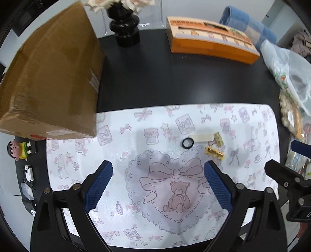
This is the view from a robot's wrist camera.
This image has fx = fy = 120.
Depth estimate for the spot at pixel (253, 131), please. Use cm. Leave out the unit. 25.3
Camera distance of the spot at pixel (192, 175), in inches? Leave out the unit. 9.4
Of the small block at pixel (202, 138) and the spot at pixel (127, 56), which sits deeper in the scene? spot at pixel (127, 56)
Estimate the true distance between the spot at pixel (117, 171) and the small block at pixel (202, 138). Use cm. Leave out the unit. 20.0
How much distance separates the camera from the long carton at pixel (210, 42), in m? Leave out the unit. 0.244
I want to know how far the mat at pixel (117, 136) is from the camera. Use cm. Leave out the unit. 25.4
